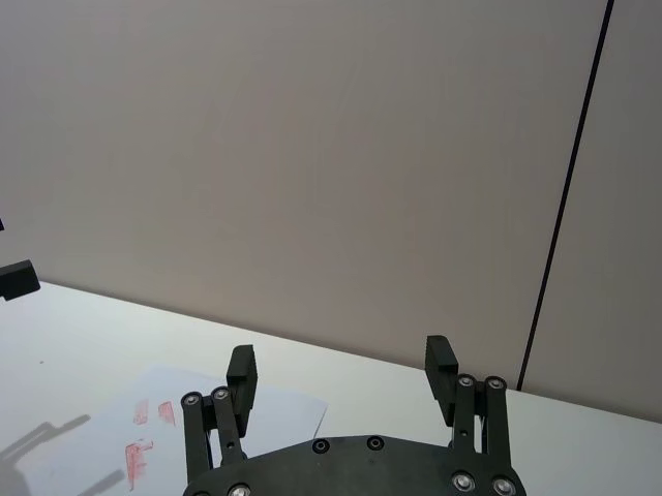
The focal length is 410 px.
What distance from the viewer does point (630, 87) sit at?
0.29m

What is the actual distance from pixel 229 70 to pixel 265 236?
17.1 cm

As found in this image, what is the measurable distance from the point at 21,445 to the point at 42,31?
42.1 centimetres

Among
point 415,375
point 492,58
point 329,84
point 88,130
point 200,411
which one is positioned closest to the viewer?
point 200,411

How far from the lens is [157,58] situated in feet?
1.34

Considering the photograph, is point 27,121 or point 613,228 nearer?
point 613,228

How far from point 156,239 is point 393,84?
340mm

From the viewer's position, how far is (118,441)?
14.04 inches

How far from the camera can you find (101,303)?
1.824 feet

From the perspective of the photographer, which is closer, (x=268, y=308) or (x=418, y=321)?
(x=418, y=321)

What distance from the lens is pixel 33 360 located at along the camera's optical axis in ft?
1.47

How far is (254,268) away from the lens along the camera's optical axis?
1.554ft

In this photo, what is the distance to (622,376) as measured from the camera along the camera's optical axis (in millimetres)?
378

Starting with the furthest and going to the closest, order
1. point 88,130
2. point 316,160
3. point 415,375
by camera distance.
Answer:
point 88,130 → point 415,375 → point 316,160

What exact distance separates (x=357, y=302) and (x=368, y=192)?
12.5 centimetres

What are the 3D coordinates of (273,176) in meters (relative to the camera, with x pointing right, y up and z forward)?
(-0.057, 0.074, 0.418)

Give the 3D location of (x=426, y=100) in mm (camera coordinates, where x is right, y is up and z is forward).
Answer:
(82, 124, 341)

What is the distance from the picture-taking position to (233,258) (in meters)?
0.48

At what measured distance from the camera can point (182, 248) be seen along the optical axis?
0.50 m

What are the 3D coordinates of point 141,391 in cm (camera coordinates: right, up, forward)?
(-19.1, -14.5, 41.1)

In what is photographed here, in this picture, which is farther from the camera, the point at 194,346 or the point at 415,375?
the point at 194,346

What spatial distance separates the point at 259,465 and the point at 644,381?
1.365 feet

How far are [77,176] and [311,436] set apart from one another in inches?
16.74
